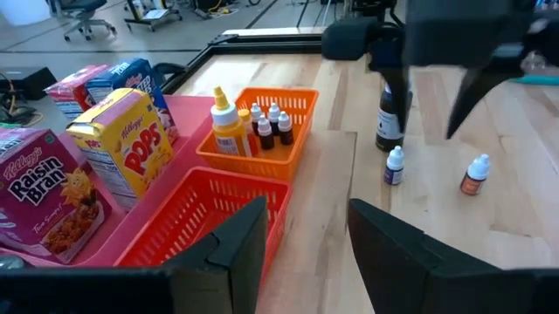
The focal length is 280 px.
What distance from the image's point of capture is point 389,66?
0.754ft

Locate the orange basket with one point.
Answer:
[300,110]

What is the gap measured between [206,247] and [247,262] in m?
0.012

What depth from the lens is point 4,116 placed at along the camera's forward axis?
223.0 cm

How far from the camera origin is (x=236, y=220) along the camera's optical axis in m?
0.083

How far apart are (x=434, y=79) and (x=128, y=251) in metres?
0.512

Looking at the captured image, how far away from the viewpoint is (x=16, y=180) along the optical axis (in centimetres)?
23.7

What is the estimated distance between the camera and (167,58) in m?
2.804

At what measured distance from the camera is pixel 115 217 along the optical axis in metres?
0.331

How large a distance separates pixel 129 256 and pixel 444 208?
0.987 feet

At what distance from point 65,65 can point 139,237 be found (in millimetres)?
3669

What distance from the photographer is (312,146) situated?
0.392 metres

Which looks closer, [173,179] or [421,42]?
[421,42]

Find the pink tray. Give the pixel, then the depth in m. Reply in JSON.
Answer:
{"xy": [189, 149], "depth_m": 0.312}

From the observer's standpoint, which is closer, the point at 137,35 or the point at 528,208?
the point at 528,208

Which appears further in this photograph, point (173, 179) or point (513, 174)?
point (513, 174)

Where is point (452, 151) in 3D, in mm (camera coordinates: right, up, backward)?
(214, 11, -352)

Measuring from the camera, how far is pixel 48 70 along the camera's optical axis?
2.678 metres

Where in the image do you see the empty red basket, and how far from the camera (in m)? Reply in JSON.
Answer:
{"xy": [205, 209], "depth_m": 0.312}

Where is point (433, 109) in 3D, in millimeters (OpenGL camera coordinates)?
(228, 76, -423)
